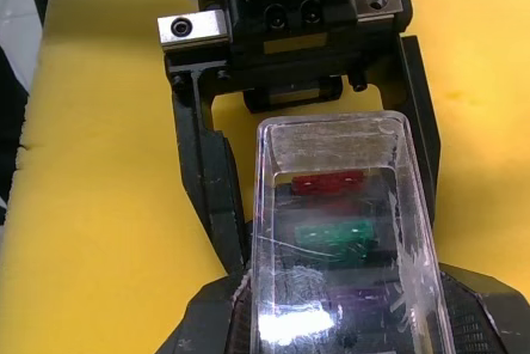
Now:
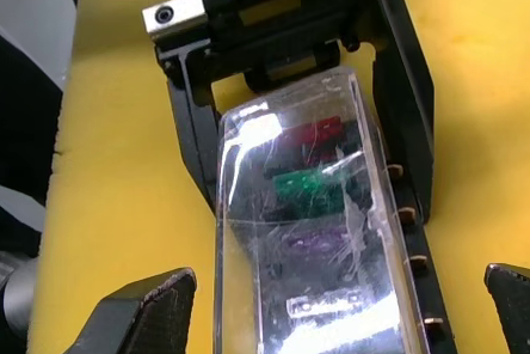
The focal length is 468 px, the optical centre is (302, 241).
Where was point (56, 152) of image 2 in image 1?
[22, 146]
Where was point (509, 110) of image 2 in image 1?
[496, 176]
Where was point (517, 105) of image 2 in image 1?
[503, 172]
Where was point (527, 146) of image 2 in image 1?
[510, 214]
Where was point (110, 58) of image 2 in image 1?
[88, 48]
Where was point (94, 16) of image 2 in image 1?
out of view
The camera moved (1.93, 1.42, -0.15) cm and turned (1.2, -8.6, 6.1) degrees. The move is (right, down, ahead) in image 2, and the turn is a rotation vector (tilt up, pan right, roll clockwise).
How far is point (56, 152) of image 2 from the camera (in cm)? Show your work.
Same point in image 1: (22, 146)
Lens distortion: small
Without the rotation = (22, 146) rotated by (-1.2, 8.6, -6.1) degrees = (104, 187)
Disparity in x = 104 - 56 = 48 px
Pixels from centre = 104 - 302 = -198 px
Depth = (focal length · move right - pixels from centre · move ahead) / disparity = (468 · 1.93 - (-198) · (-0.15)) / 48 = (903.24 - 29.7) / 48 = 873.54 / 48 = 18.2 cm
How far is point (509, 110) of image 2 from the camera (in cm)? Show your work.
Same point in image 1: (496, 176)
Lens distortion: small
Without the rotation = (496, 176) rotated by (-1.2, 8.6, -6.1) degrees = (575, 156)
Disparity in x = 575 - 509 = 66 px
Pixels from centre = 575 - 302 = 273 px
Depth = (focal length · move right - pixels from centre · move ahead) / disparity = (468 · 1.93 - 273 · (-0.15)) / 66 = (903.24 - (-40.95)) / 66 = 944.19 / 66 = 14.3 cm
